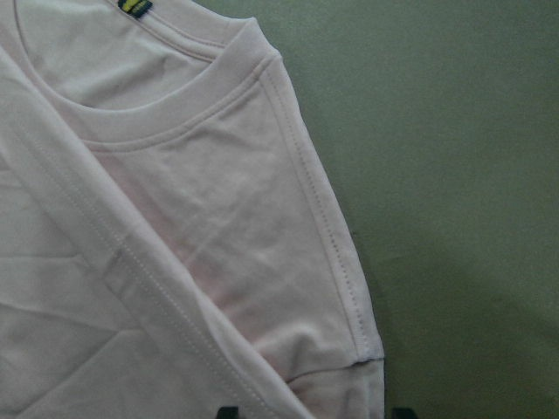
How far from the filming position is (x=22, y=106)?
199 mm

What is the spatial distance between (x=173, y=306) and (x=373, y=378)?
84 mm

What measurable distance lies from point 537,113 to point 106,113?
189mm

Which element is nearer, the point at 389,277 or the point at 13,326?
the point at 389,277

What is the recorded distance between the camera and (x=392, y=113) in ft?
0.559

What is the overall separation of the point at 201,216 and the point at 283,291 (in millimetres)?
49

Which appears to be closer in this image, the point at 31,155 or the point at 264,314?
the point at 264,314

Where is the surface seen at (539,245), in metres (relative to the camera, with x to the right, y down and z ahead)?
(0.097, 0.014, 0.151)

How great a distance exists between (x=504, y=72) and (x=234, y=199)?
12.3 centimetres

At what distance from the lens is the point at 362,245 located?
16.3 cm

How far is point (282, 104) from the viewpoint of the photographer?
179mm

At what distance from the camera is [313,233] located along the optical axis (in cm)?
16.6

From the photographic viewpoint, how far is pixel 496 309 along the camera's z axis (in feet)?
0.491

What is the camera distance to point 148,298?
171mm

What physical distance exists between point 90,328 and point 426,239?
14.7cm

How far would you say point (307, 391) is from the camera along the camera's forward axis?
6.11 inches

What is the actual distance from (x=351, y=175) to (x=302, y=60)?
0.190 feet

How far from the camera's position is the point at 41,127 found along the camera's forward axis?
194 millimetres

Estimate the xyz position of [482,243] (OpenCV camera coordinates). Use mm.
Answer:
(77, 14, 154)

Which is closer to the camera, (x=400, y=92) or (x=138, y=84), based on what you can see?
(x=400, y=92)

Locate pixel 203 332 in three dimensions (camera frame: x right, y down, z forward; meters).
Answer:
(-0.031, 0.050, 0.162)
